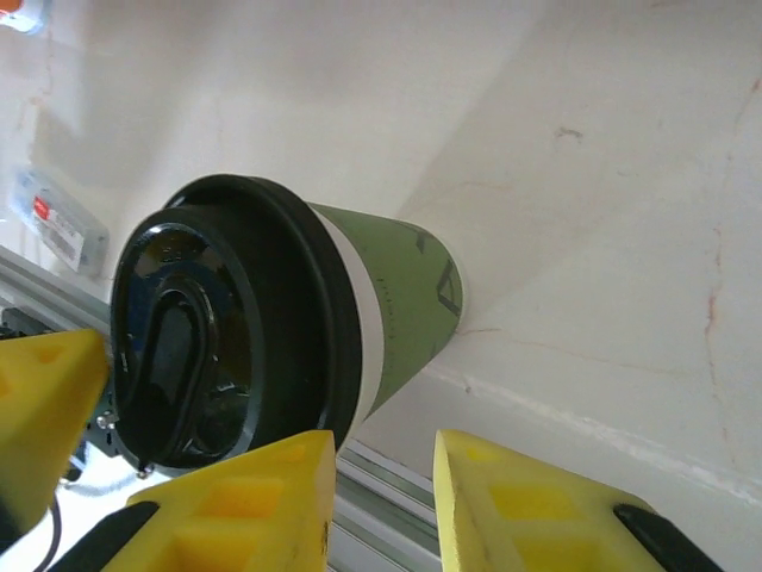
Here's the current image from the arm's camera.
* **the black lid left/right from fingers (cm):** left by 3.4
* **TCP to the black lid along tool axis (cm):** 2.1
